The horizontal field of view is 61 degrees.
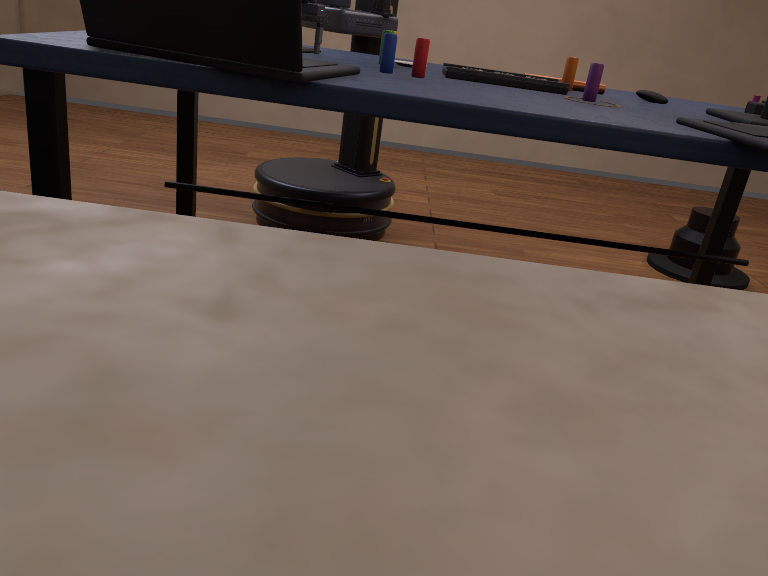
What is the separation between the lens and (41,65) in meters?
1.223

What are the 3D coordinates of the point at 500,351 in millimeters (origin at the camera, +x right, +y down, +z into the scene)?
(46, 25, 257)

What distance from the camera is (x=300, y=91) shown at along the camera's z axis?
123.0cm

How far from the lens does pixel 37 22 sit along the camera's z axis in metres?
4.706

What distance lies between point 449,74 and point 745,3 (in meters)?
3.953

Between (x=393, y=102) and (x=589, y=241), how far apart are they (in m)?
1.124

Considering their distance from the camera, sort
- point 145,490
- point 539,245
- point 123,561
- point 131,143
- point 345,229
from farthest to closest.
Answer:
1. point 131,143
2. point 539,245
3. point 345,229
4. point 145,490
5. point 123,561

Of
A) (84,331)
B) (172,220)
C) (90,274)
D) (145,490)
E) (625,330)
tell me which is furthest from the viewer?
(172,220)

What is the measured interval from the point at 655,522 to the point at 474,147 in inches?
195.95

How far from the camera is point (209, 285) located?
278 mm

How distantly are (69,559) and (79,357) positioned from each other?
87 millimetres

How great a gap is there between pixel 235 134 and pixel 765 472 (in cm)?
454.3

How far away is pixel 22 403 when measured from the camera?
18.7 centimetres

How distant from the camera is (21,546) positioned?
0.141 m

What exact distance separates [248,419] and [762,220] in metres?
4.723

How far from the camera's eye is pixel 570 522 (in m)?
0.172

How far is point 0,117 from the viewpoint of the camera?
3984 millimetres

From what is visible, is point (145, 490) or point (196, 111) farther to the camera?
point (196, 111)

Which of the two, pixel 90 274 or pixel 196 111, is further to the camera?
pixel 196 111

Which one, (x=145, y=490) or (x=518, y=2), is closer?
(x=145, y=490)

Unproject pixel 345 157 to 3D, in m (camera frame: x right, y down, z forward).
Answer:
(-0.164, -0.555, 2.769)

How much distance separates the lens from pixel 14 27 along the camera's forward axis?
4652 millimetres

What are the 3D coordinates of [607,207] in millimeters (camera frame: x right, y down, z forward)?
(1353, -487, 3942)
